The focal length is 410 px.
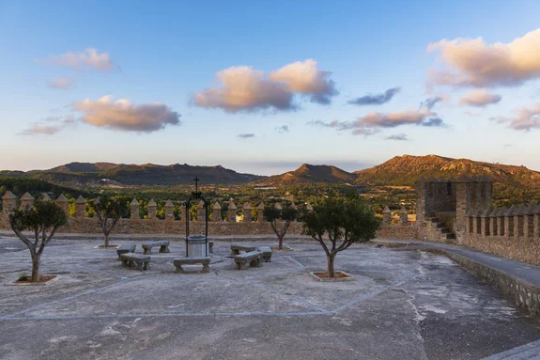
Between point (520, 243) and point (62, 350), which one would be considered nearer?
point (62, 350)

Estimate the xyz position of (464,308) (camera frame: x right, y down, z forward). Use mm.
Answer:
(3815, 2527, 8001)

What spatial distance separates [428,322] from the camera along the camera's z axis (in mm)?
7056

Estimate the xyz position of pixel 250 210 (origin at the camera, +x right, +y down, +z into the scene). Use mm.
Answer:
(-1079, 1652, 22405)

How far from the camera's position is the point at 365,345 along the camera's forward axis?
5.99 m

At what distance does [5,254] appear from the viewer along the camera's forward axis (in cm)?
1533

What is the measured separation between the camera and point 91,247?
57.9 feet

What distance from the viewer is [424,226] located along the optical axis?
2074 cm

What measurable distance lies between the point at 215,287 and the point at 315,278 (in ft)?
9.09

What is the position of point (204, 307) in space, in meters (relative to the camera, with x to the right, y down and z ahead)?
(-1.28, 2.50, 8.00)

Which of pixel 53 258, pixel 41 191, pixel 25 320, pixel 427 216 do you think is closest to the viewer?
pixel 25 320

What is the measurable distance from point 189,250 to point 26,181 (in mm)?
53925

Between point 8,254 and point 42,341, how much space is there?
1124 cm

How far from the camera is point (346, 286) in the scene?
10.1m

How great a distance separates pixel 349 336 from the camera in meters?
6.39

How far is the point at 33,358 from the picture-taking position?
5.46m

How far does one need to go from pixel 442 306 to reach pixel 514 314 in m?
1.24

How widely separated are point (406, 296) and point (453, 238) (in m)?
11.4

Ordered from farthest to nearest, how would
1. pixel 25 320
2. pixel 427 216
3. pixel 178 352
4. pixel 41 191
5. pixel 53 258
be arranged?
pixel 41 191
pixel 427 216
pixel 53 258
pixel 25 320
pixel 178 352

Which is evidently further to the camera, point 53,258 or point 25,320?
point 53,258

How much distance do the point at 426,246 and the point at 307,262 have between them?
663 centimetres

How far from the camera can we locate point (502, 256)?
1392 cm
